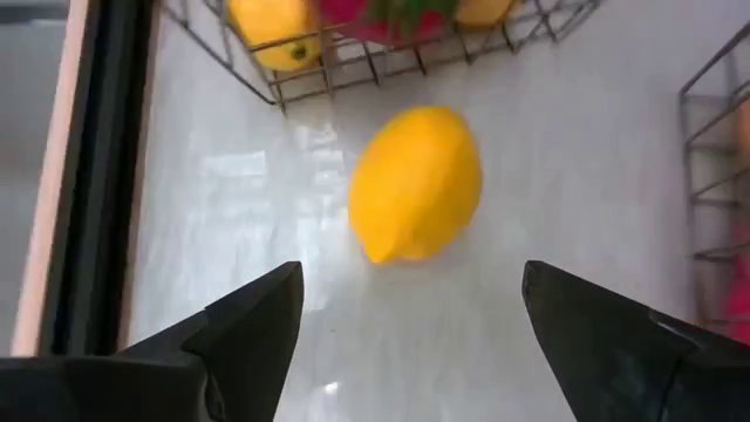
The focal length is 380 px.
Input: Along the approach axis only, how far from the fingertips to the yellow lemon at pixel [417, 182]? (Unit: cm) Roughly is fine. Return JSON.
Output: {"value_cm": 4}
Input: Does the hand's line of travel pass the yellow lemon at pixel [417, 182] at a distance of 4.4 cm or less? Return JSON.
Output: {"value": true}
